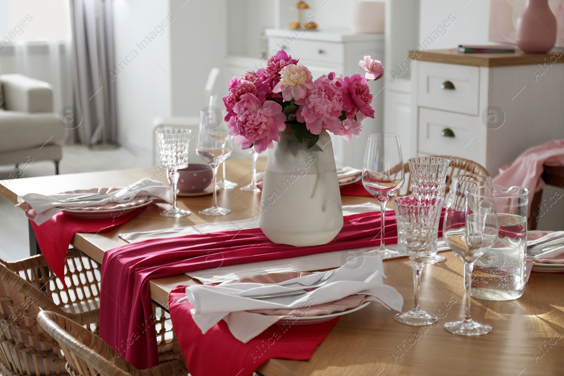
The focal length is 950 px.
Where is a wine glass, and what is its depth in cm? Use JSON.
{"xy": [471, 245], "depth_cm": 145.3}
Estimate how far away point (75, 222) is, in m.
2.07
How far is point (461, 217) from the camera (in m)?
1.47
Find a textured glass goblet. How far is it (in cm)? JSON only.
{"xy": [417, 245], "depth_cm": 145.8}
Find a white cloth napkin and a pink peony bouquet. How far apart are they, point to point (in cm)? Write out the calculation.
White cloth napkin: pixel (257, 324), depth ≈ 145.9 cm
Pink peony bouquet: pixel (298, 102), depth ≈ 175.5 cm
Gap across the image ≈ 37.4 cm
Depth gap = 175.5 - 145.9 = 29.6 cm
Distance = sqrt(gap across the image^2 + depth gap^2) = sqrt(37.4^2 + 29.6^2) = 47.7 cm
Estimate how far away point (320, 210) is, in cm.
184.8
